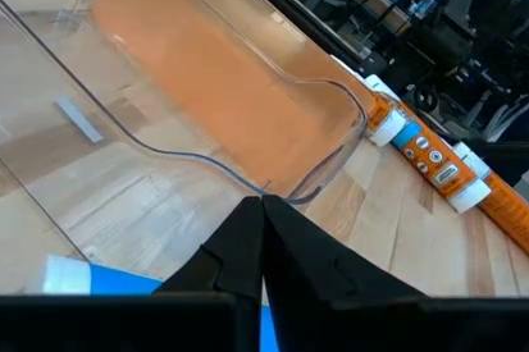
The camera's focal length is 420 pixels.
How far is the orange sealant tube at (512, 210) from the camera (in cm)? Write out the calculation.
Physical span ≈ 5.1 cm
Edges: (499, 225), (524, 199)
Span in the image = √((524 - 499)² + (225 - 199)²) = 36 px
Depth = focal length · physical span / span in the image = 420 · 5.1 / 36 = 59.5 cm
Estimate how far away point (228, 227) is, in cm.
8.5
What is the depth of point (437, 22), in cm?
62.7
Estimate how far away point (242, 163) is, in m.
0.345
